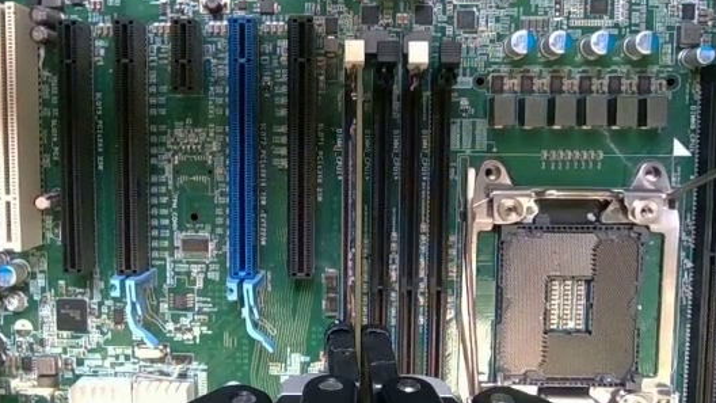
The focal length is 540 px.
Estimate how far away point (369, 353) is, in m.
0.134
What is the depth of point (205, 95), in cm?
19.4
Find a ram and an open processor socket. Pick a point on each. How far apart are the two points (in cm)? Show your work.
Ram: pixel (351, 192), depth ≈ 19.2 cm
Open processor socket: pixel (581, 299), depth ≈ 19.0 cm
Gap across the image ≈ 9.1 cm
Depth gap = 19.2 - 19.0 = 0.2 cm
Distance = sqrt(gap across the image^2 + depth gap^2) = sqrt(9.1^2 + 0.2^2) = 9.1 cm
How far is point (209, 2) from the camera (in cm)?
19.0
